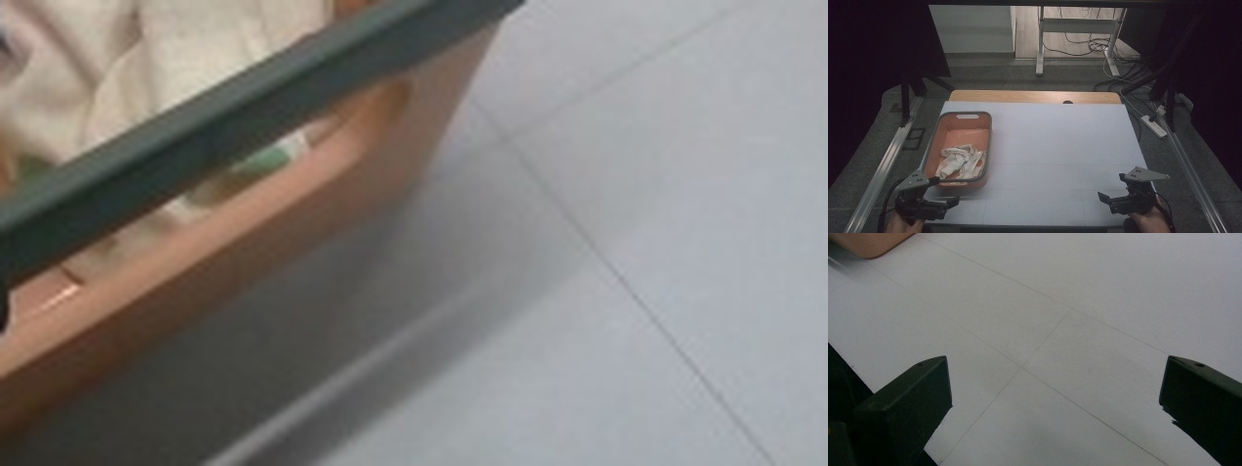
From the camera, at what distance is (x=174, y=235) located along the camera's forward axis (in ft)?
0.515

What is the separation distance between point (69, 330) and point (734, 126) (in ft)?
0.557

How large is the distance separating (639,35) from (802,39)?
0.046 meters

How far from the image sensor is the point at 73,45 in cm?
19.4

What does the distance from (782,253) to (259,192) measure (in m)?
0.133

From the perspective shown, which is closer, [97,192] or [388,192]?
[97,192]

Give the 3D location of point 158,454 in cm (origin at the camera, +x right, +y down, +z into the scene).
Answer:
(-4.7, 4.1, 19.2)

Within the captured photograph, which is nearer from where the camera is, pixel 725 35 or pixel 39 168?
pixel 39 168

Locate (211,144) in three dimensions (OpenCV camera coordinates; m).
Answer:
(-0.025, -0.011, 0.129)

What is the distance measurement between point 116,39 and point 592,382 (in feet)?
0.383

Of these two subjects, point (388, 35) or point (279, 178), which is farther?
point (279, 178)

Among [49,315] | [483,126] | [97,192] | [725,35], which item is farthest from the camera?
[725,35]

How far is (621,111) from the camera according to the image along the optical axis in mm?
248

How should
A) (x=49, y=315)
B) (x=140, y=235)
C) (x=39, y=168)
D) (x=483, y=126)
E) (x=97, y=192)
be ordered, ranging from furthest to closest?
(x=483, y=126) → (x=39, y=168) → (x=140, y=235) → (x=49, y=315) → (x=97, y=192)

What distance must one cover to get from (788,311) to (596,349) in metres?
0.047

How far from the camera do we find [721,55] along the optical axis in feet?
0.861

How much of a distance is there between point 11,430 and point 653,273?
0.444 ft

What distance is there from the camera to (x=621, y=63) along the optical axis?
255 millimetres

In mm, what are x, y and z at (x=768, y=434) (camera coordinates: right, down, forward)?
(74, 42, 216)

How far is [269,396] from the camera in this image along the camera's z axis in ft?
0.659

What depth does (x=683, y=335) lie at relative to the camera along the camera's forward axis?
8.79 inches

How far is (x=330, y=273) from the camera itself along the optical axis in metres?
0.215

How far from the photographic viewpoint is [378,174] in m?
0.198
